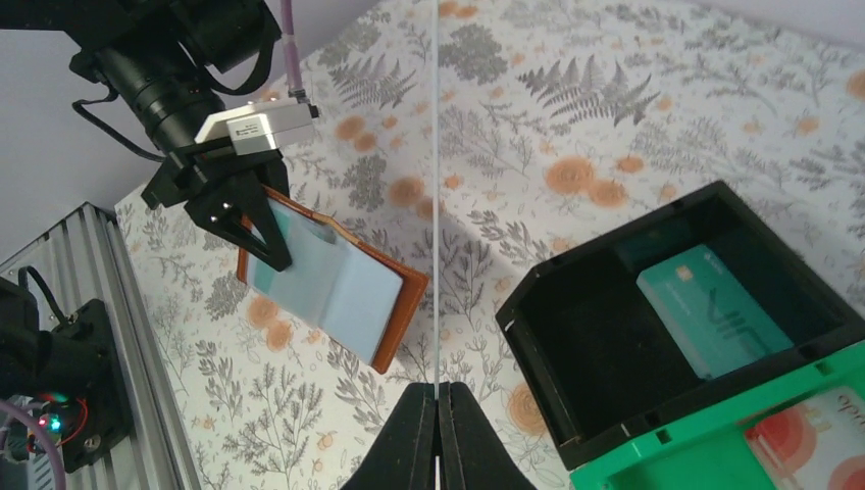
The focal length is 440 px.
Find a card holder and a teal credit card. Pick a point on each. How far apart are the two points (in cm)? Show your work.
Card holder: at (347, 288), depth: about 32.9 cm
Teal credit card: at (722, 329), depth: about 30.1 cm
Offset across the image: about 26.7 cm
Depth offset = 32.9 - 30.1 = 2.8 cm
Distance = sqrt(offset across the image^2 + depth offset^2) = sqrt(26.7^2 + 2.8^2) = 26.8 cm
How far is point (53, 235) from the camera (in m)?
0.65
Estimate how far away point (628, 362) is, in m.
0.33
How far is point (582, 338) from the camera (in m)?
0.35
